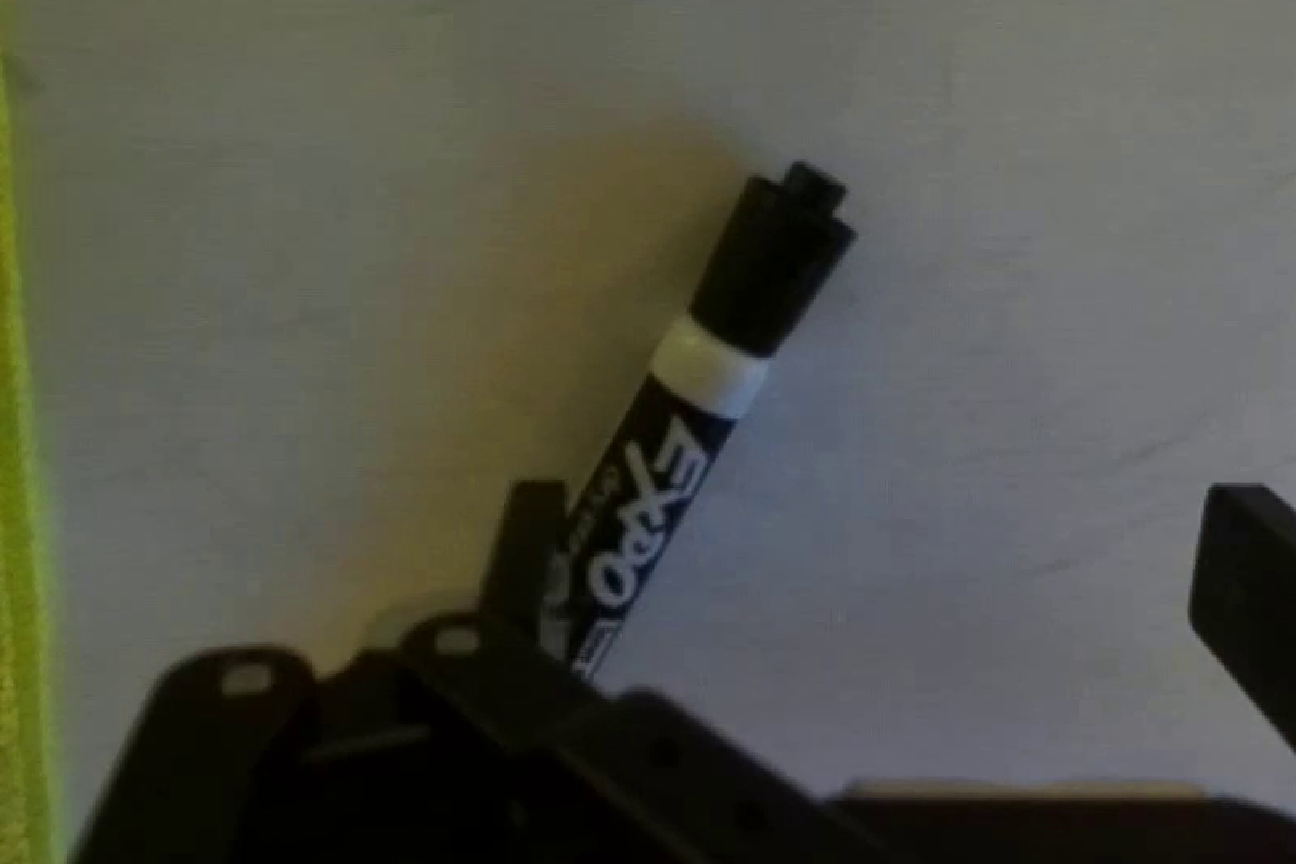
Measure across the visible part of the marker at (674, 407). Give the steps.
Actual span ≈ 1.6 cm
Endpoints: (640, 387), (727, 439)
Span in the image = √((727 - 640)² + (439 - 387)²) = 101 px
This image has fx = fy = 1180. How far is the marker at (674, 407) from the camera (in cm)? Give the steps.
Depth = focal length · actual span / span in the image = 1180 · 1.6 / 101 = 18.7 cm
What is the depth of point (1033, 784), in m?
0.23
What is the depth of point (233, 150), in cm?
17.9
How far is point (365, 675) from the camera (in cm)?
11.7
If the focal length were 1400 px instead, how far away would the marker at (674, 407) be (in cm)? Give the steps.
Depth = focal length · actual span / span in the image = 1400 · 1.6 / 101 = 22.2 cm
